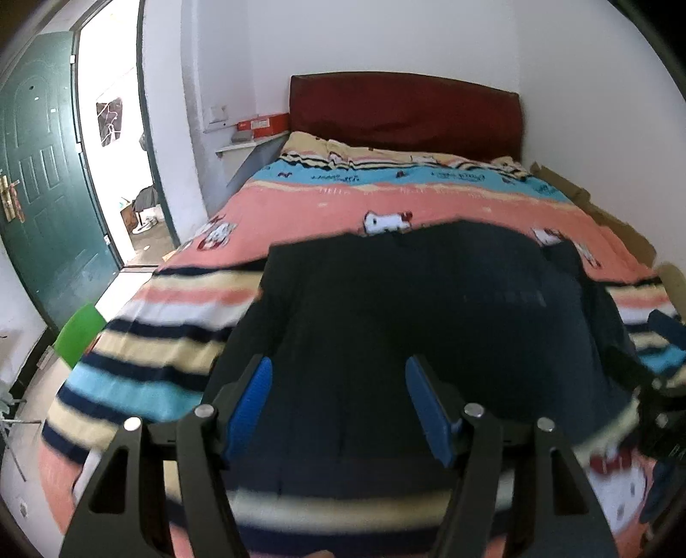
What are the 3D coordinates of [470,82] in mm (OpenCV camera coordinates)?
(792, -1254, 1081)

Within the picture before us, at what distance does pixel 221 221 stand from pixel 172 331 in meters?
0.428

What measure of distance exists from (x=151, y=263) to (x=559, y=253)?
212.8 cm

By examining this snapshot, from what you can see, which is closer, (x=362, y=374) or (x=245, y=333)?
(x=362, y=374)

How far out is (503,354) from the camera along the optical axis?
0.183 metres

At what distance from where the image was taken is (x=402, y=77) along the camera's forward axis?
1110 millimetres

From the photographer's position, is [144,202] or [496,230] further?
[144,202]

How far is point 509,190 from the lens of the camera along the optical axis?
2.949ft

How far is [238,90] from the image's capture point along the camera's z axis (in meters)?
1.131

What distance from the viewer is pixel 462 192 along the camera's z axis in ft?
2.792

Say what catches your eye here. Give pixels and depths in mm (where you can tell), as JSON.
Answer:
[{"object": "striped bedspread", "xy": [326, 201], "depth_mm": 760}, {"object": "red box", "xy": [262, 123], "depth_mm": 1205}, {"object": "dark red headboard", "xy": [404, 111], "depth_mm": 1212}, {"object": "green door", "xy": [37, 172]}, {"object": "large dark navy garment", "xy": [428, 325], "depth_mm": 210}]

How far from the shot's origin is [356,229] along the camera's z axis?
0.607 meters

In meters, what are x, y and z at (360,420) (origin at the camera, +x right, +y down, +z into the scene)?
(0.015, 0.096, 0.174)

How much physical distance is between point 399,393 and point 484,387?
0.223 ft

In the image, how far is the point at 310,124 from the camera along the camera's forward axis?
1314 mm

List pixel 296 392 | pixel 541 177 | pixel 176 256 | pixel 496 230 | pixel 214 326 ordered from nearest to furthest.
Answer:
pixel 296 392, pixel 496 230, pixel 214 326, pixel 176 256, pixel 541 177

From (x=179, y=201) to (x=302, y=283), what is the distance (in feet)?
3.964

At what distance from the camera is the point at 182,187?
1052 mm
